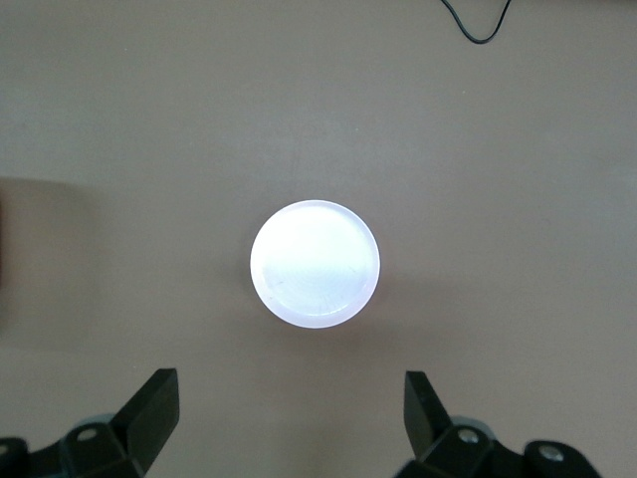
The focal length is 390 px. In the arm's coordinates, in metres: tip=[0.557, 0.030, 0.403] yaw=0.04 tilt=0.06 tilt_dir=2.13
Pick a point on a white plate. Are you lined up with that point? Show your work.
White plate: pixel (315, 261)
Where the gripper would land: (319, 263)
Error right in the image ≈ -0.007 m
Error up in the image ≈ 0.003 m
Image right, in the arm's axes = (cos(yaw), sin(yaw)) = (cos(0.04), sin(0.04)) = (0.999, 0.040)
Image up, in the arm's axes = (-sin(yaw), cos(yaw)) = (-0.040, 0.999)
Move = error right × image right + error up × image up = -0.007 × (0.999, 0.040) + 0.003 × (-0.040, 0.999) = (-0.007, 0.003) m
Goal = tip + move = (0.557, 0.030) + (-0.007, 0.003) = (0.550, 0.033) m
Distance to move = √((-0.007)² + 0.003²) = 0.008 m
Lined up (within 0.02 m)? 0.008 < 0.02, so yes
